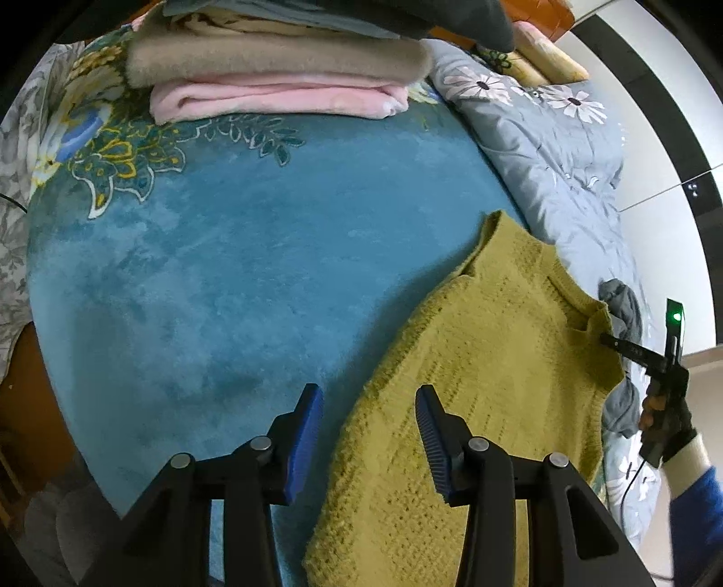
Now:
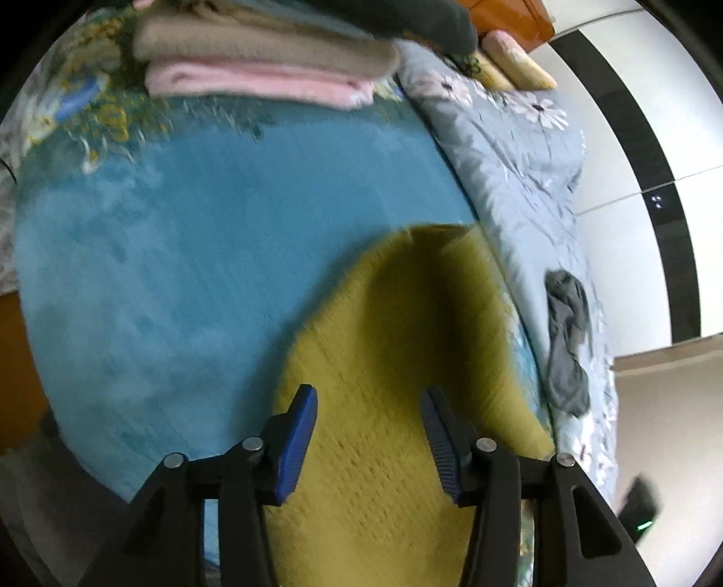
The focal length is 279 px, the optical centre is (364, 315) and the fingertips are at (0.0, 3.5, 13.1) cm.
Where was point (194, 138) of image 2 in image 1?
[209, 166]
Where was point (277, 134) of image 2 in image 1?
[306, 153]
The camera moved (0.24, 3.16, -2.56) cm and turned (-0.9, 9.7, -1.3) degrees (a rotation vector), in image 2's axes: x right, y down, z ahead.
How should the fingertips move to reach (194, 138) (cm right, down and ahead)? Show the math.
Match in image 1: (209, 166)
Lens distortion: too large to triangulate
Depth by eye ≈ 17.4 cm
Right of the camera ≈ -15.0 cm
Down from the camera ≈ -15.5 cm
Offset = (right, down, depth) - fingertips = (-15.0, -15.5, 17.4) - (0.0, 3.5, 13.1) = (-15.0, -19.0, 4.3) cm
Between the fingers? no
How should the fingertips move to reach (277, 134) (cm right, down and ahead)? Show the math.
Match in image 1: (306, 153)
Lens distortion: too large to triangulate
Depth by eye ≈ 22.7 cm
Right of the camera ≈ -8.7 cm
Down from the camera ≈ -18.1 cm
Offset = (right, down, depth) - fingertips = (-8.7, -18.1, 22.7) - (0.0, 3.5, 13.1) = (-8.7, -21.6, 9.6) cm
Between the fingers? no
